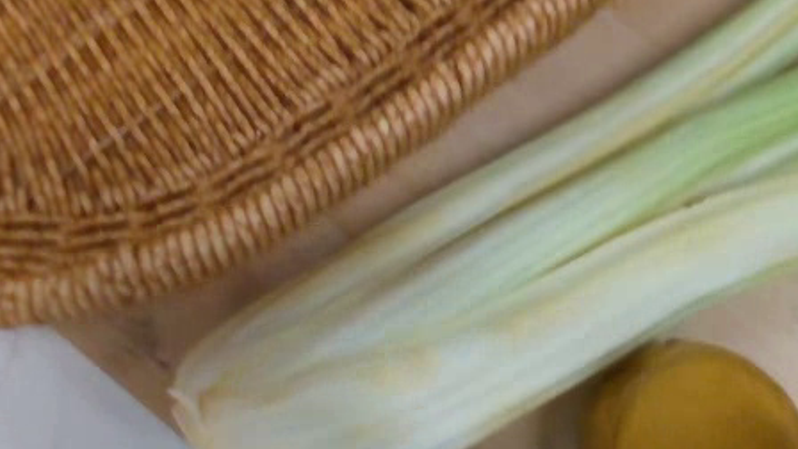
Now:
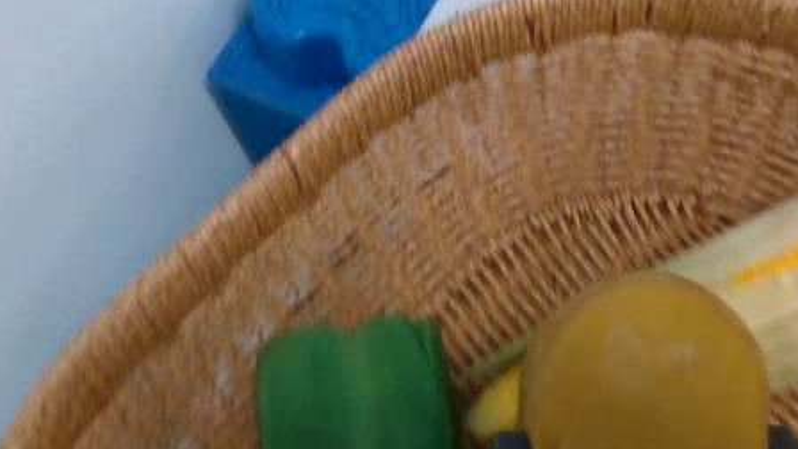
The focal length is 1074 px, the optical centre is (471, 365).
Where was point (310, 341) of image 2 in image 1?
out of view
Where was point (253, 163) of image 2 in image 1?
out of view
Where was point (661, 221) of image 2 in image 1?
out of view
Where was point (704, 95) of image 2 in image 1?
out of view
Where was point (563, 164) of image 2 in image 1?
out of view
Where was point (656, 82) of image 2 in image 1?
out of view
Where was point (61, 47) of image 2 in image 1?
out of view
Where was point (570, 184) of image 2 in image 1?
out of view
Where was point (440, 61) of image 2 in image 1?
out of view
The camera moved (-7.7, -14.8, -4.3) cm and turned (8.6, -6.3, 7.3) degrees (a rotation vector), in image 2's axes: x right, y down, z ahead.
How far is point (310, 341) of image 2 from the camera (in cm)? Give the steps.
Same point in image 1: out of view, so can't triangulate
Depth ≈ 33.3 cm
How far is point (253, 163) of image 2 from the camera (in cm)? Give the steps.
Same point in image 1: out of view, so can't triangulate
Depth ≈ 68.8 cm
